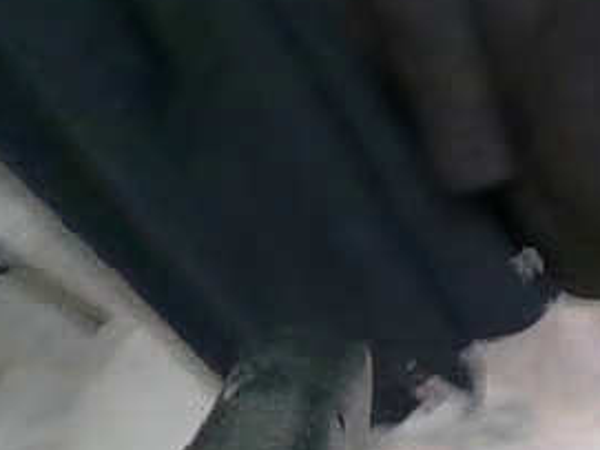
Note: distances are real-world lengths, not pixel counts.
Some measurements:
As the crow flies, pixel (523, 191) to pixel (246, 267) is 0.112 m.
Relative to the camera, pixel (523, 191) sits at a depth of 0.349 m.
The distance from the camera to pixel (160, 156) is 0.328 m.
Pixel (315, 52) has a depth from the camera of 0.317 m.
The range from the camera to pixel (269, 171) is 0.331 m.
As far as I can tell, pixel (253, 249) is 0.346 m from the camera.
A straight line from pixel (315, 435) to pixel (160, 156) would be 0.265 m long.
The distance from the camera to pixel (246, 267) is 0.348 m.
